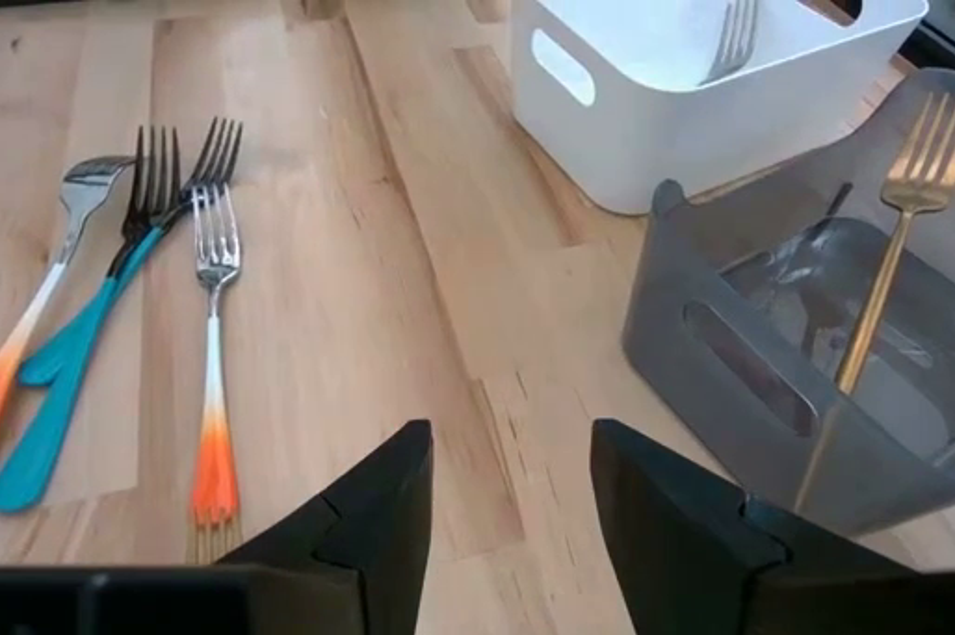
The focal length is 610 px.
Depth aside, aligning with the gold fork near (918,190) needs a move of 192 mm to the right and 24 mm up.
Along where the gripper points, the separation between its tips and the gold fork near (918,190) is 177 mm.
With respect to the gripper tips, the lateral displacement of the orange-handled fork near (212,353) is 121 mm to the left.
